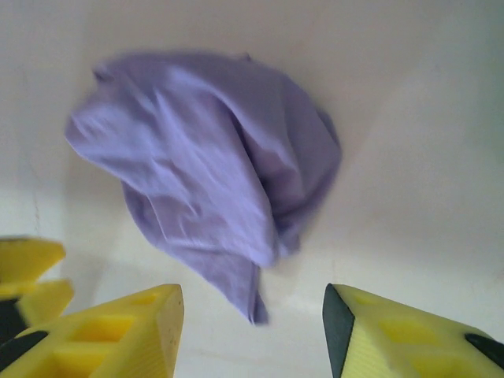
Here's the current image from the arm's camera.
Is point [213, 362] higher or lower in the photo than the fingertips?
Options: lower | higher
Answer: lower
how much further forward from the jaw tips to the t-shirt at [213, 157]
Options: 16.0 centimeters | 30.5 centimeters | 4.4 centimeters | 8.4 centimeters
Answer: 16.0 centimeters
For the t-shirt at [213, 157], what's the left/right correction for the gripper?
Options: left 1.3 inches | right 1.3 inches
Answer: left 1.3 inches
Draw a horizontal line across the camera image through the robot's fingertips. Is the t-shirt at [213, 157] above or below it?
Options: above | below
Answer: above
